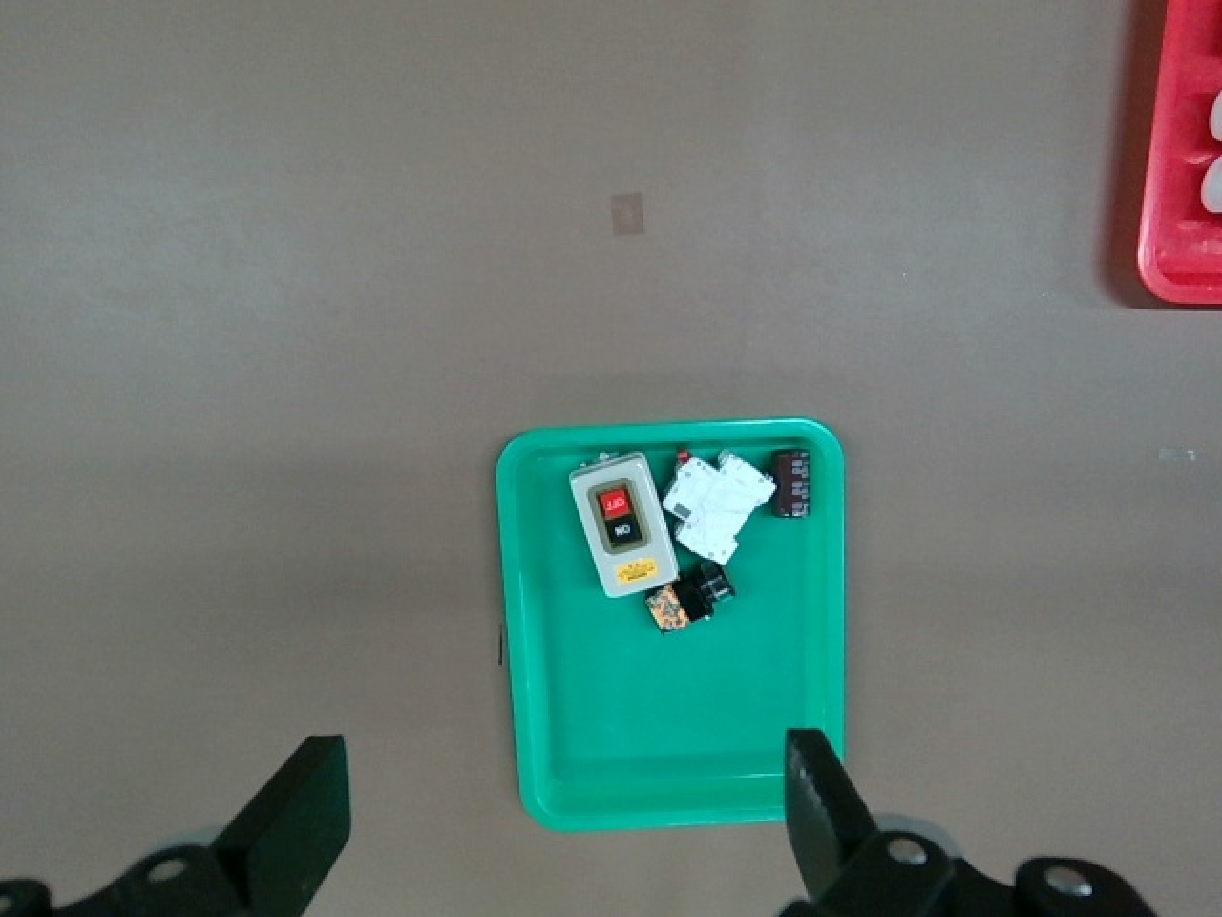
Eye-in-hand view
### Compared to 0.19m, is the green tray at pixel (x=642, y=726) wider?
Yes.

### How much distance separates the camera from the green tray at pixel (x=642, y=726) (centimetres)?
About 62.0cm.

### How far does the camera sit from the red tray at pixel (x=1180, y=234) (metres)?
About 0.552m.

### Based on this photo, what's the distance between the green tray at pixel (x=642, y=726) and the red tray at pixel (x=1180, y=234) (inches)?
About 22.3in.

